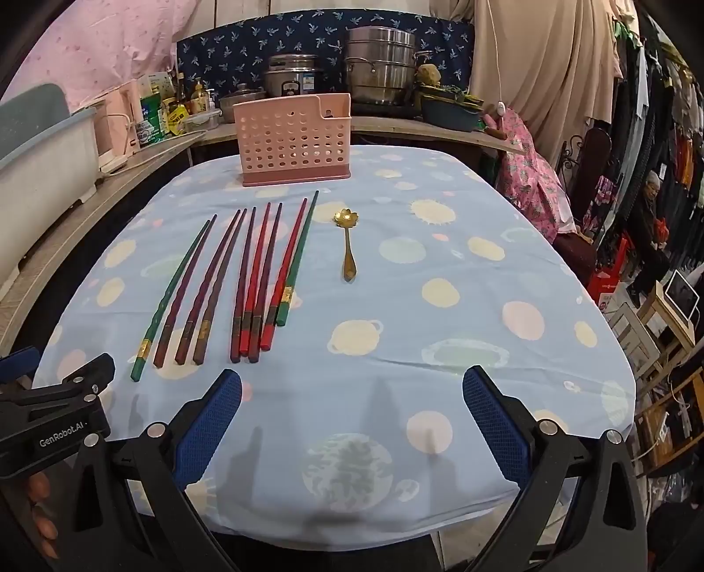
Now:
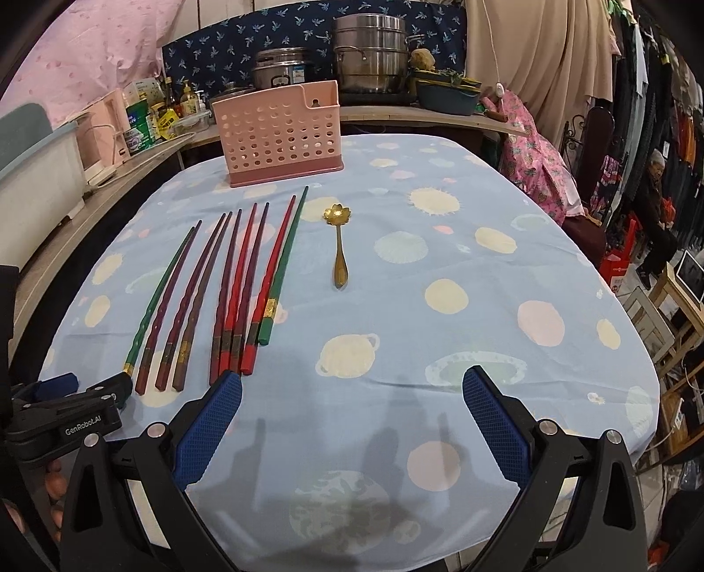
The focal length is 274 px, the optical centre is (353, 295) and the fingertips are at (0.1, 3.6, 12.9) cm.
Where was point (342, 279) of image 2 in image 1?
[351, 273]
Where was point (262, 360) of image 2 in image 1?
[279, 338]
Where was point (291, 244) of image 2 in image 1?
[304, 241]
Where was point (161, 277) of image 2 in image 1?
[179, 263]
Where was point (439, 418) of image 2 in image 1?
[434, 392]
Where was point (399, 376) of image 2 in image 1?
[399, 356]
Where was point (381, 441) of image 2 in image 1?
[384, 409]
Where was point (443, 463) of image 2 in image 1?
[437, 430]
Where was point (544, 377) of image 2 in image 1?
[525, 365]
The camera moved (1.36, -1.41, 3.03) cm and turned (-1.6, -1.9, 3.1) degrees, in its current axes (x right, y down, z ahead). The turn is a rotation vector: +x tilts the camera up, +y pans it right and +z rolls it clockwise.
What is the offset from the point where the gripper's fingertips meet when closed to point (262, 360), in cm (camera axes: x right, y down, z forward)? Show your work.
In image 1: (279, 338)
Lens distortion: too large to triangulate
Estimated depth ≈ 17.6 cm
Right of the camera ≈ -6.2 cm
Down from the camera ≈ 4.4 cm
Offset = (right, down, depth) - fingertips = (-6.2, 4.4, 17.6) - (0.1, 3.6, 12.9) = (-6.3, 0.8, 4.7) cm
Between the fingers? no
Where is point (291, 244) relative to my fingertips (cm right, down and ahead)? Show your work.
In image 1: (304, 241)
Lens distortion: small
Corrected for the turn = (304, 241) rotated by (1.6, 1.9, -3.1) degrees = (310, 236)
Disparity in x = 310 - 291 = 19 px
Pixels from centre = 310 - 353 = -43 px
Depth = (focal length · move right - pixels from centre · move ahead) / disparity = (274 · 1.36 - (-43) · 3.03) / 19 = (372.64 - (-130.29)) / 19 = 502.93 / 19 = 26.5 cm
Right of the camera ≈ -6.2 cm
Down from the camera ≈ -5.1 cm
Offset = (right, down, depth) - fingertips = (-6.2, -5.1, 26.5) - (0.1, 3.6, 12.9) = (-6.3, -8.7, 13.6) cm
Between the fingers? no
